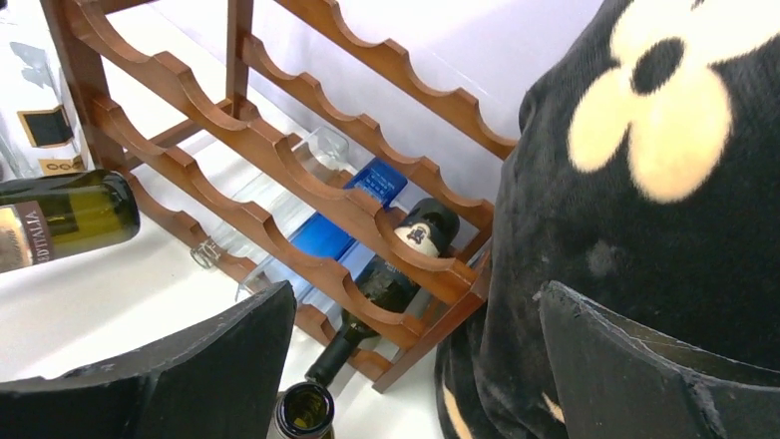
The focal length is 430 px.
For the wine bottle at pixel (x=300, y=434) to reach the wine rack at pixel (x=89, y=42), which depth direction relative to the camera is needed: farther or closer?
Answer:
Farther
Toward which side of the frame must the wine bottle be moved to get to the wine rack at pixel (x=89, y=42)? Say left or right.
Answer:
Left
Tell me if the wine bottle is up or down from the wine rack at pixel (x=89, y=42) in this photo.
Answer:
Down
